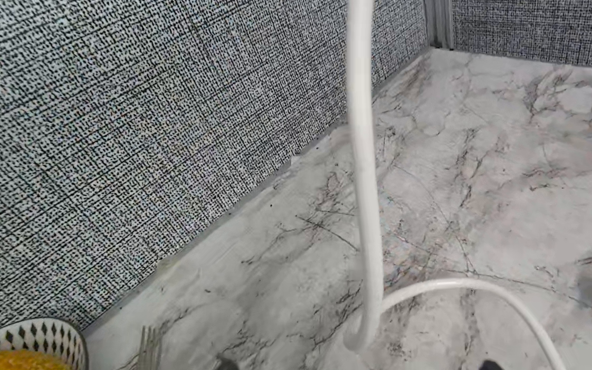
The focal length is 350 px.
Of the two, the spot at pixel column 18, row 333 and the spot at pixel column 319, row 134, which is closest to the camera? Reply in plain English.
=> It's the spot at pixel column 18, row 333.
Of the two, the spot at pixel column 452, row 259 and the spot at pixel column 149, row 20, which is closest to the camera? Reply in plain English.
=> It's the spot at pixel column 452, row 259.
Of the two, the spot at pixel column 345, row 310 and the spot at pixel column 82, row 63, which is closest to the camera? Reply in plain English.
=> It's the spot at pixel column 345, row 310.
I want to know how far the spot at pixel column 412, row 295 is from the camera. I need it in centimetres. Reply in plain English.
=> The depth is 28.3 cm.
